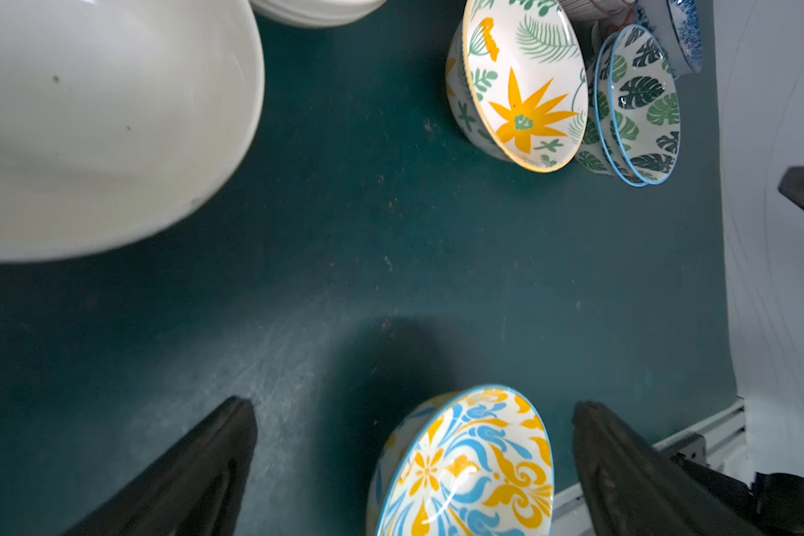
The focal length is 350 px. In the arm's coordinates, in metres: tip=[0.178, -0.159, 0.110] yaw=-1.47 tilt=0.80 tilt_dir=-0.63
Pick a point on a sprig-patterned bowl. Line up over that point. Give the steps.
Sprig-patterned bowl: pixel (462, 481)
Where the gripper would land: (302, 346)
Gap right in the image ≈ 0.099 m
Gap up in the image ≈ -0.087 m
Image right, in the arm's axes = (cos(yaw), sin(yaw)) = (cos(-1.47), sin(-1.47)) = (0.101, -0.995)
Image up, in the arm's axes = (-sin(yaw), cos(yaw)) = (0.995, 0.101)
Move = gap right * image right + gap up * image up = 0.099 * (0.101, -0.995) + (-0.087) * (0.995, 0.101) = (-0.077, -0.107) m
New position = tip + move = (0.178, -0.159) + (-0.077, -0.107) = (0.101, -0.266) m
Distance to move = sqrt((-0.077)^2 + (-0.107)^2) = 0.132 m
Already lined up (within 0.02 m)? 0.132 >= 0.02, so no
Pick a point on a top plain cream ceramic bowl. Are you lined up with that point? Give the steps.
Top plain cream ceramic bowl: pixel (95, 67)
Where the gripper would land: (302, 346)
Gap right in the image ≈ -0.086 m
Gap up in the image ≈ 0.112 m
Image right, in the arm's axes = (cos(yaw), sin(yaw)) = (cos(-1.47), sin(-1.47)) = (0.101, -0.995)
Image up, in the arm's axes = (-sin(yaw), cos(yaw)) = (0.995, 0.101)
Move = gap right * image right + gap up * image up = -0.086 * (0.101, -0.995) + 0.112 * (0.995, 0.101) = (0.103, 0.097) m
New position = tip + move = (0.178, -0.159) + (0.103, 0.097) = (0.281, -0.062) m
Distance to move = sqrt(0.103^2 + 0.097^2) = 0.141 m
Lined up (within 0.02 m)? 0.141 >= 0.02, so no
